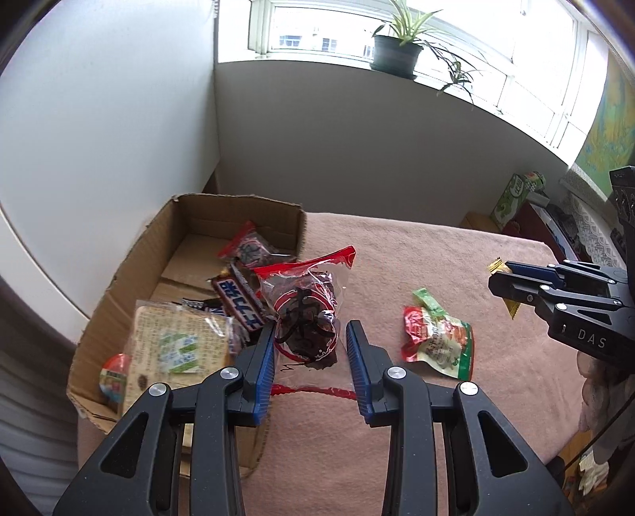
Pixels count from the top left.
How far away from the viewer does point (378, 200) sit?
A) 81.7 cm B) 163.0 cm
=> A
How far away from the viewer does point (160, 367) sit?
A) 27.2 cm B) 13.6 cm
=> B
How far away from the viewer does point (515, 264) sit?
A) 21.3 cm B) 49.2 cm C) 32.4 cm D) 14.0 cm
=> D
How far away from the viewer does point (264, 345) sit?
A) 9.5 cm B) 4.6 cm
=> A
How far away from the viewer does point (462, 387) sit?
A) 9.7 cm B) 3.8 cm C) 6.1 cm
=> C
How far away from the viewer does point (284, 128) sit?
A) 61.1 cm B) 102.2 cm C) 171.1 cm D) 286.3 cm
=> A
